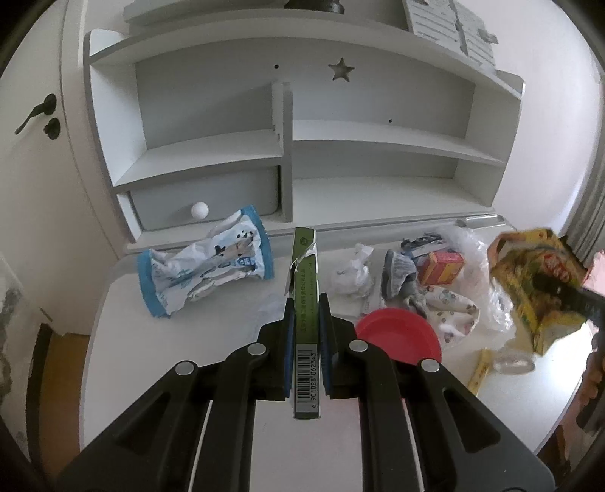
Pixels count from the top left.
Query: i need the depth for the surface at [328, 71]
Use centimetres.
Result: Close to 31.5 centimetres.
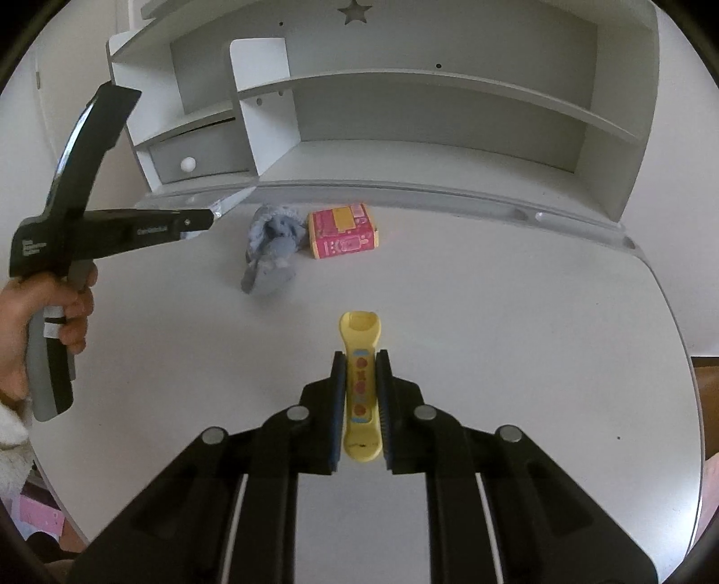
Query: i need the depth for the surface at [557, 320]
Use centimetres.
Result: Close to 14.1 centimetres.
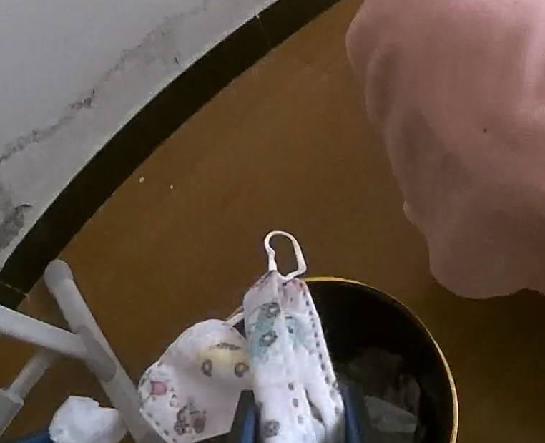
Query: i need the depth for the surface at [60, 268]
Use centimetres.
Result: Close to 85.3 centimetres.
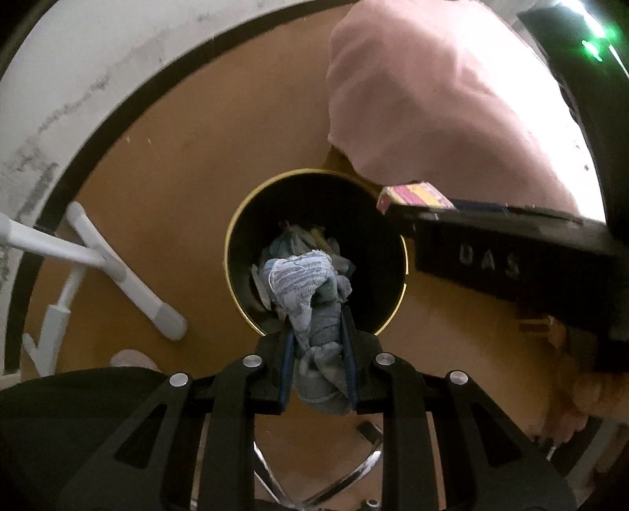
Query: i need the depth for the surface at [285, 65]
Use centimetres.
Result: Close to 62.2 centimetres.
